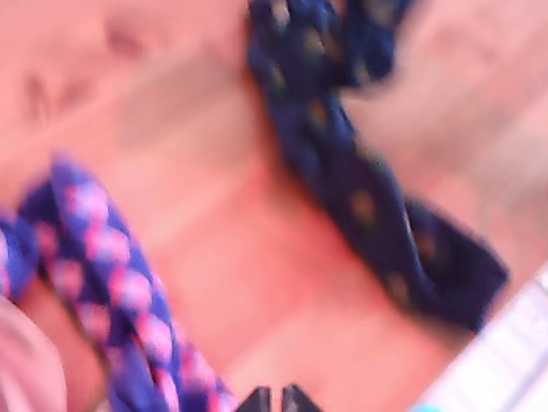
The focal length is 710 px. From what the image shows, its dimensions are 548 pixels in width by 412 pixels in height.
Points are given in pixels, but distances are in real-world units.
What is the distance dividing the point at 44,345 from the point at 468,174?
30.3 centimetres

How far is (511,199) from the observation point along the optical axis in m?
0.494

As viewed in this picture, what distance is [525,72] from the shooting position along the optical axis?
0.554 metres

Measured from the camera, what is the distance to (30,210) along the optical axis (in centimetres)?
38.0

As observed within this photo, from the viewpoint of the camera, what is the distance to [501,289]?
426mm

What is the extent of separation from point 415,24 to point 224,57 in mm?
157

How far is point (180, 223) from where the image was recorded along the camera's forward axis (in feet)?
1.372

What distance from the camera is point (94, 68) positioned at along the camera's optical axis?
0.451m

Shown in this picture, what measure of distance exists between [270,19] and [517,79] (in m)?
0.199

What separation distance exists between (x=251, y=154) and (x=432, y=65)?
167 millimetres

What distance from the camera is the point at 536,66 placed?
560 mm

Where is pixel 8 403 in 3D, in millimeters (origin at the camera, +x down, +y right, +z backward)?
(94, -127, -330)

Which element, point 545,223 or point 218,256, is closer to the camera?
point 218,256

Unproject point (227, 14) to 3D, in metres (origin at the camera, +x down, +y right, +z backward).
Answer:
(-0.132, -0.032, -0.500)

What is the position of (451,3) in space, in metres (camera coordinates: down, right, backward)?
(-0.156, 0.137, -0.567)

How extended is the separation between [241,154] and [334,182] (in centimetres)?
6.3

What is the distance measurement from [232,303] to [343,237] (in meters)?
0.086

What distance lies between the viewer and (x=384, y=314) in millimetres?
427

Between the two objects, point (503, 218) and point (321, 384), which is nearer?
point (321, 384)

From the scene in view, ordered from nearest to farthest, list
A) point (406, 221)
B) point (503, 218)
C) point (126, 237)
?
point (126, 237), point (406, 221), point (503, 218)

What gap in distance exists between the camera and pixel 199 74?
471 mm

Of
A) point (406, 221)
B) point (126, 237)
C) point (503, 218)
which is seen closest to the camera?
point (126, 237)

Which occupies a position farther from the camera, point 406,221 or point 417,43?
point 417,43
